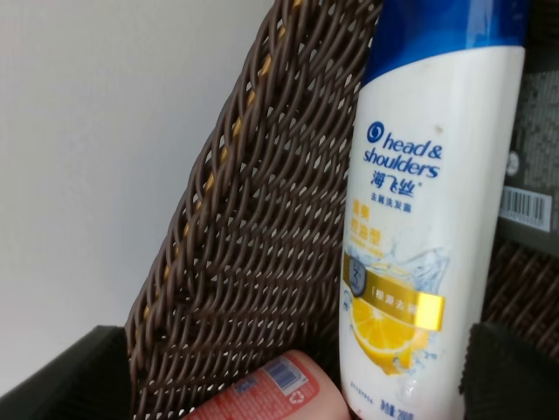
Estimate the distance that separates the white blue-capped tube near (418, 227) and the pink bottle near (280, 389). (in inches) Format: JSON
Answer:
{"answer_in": 3.8}
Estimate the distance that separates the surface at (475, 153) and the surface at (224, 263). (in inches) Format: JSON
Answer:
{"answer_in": 4.1}
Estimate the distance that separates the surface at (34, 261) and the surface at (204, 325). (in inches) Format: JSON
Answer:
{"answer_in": 3.4}
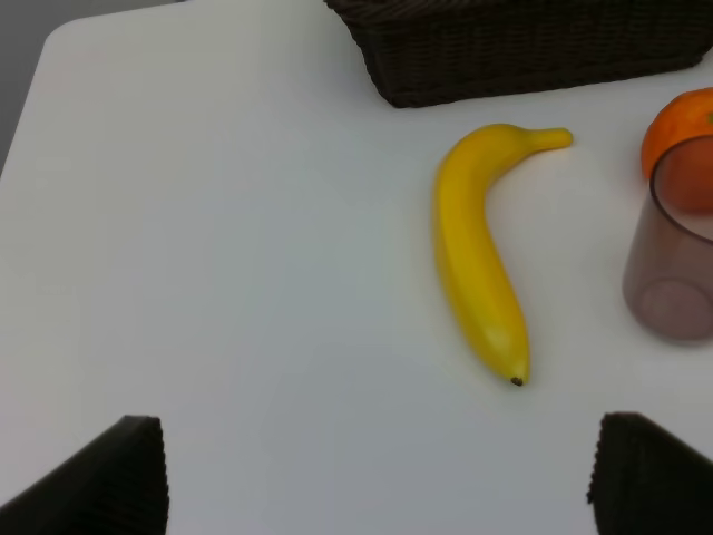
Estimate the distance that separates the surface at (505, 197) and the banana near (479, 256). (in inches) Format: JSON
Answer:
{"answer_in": 3.1}
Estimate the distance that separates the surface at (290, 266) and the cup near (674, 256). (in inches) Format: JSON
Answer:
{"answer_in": 9.1}
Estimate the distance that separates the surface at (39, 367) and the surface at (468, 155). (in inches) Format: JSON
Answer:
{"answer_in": 11.9}
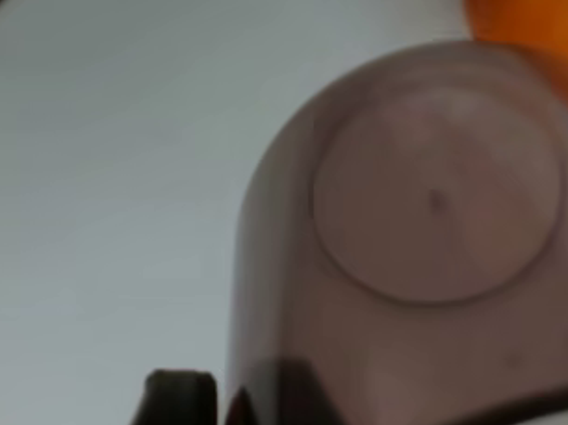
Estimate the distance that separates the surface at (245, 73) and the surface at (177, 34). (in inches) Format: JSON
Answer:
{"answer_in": 0.8}
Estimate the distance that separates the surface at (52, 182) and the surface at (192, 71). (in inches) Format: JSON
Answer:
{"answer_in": 2.0}
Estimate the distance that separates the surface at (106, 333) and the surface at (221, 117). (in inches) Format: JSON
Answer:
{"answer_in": 2.8}
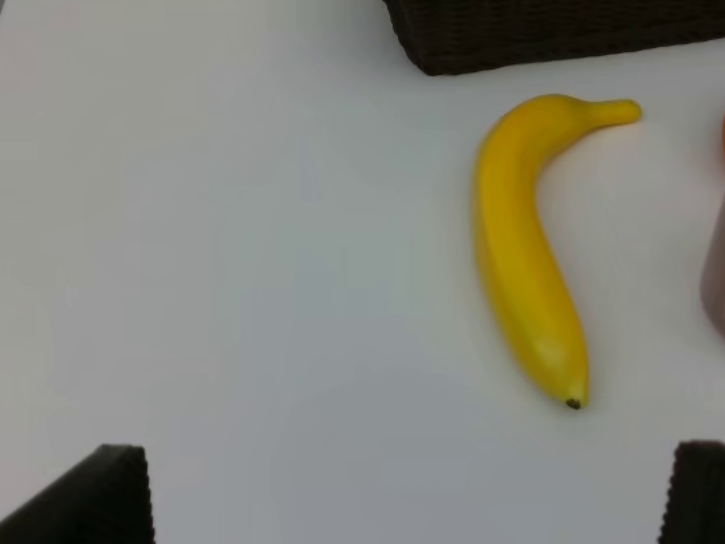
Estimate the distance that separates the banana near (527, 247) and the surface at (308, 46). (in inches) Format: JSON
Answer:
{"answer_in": 9.4}
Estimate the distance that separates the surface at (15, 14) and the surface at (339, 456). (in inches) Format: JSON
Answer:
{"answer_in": 17.4}
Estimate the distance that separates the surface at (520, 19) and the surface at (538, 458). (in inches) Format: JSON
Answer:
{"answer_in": 10.0}
